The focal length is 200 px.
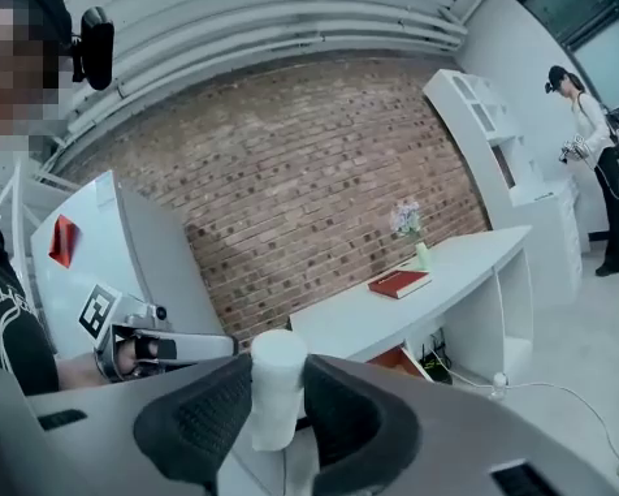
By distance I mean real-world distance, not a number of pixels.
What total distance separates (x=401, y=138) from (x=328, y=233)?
1001 mm

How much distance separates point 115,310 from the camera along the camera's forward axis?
147 millimetres

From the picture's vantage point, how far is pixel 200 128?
1.133m

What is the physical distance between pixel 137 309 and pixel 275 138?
51.99 inches

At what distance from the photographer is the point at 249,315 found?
1.088 m

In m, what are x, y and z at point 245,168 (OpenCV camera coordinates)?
(-0.401, -0.516, 1.164)

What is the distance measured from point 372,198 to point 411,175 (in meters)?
0.414

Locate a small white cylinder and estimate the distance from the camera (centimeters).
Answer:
(277, 392), 10.1 centimeters

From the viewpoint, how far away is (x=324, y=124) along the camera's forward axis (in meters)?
1.295

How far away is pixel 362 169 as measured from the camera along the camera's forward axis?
1.310 metres

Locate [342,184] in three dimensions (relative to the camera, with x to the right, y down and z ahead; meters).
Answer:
(0.223, -0.418, 1.272)

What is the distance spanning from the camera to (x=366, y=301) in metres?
0.889

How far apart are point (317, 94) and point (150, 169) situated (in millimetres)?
1367

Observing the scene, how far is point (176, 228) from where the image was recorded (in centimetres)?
89.3

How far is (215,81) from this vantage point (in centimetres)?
118.8

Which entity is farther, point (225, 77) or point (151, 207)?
point (225, 77)

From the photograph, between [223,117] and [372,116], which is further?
[372,116]

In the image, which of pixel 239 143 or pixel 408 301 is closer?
pixel 408 301
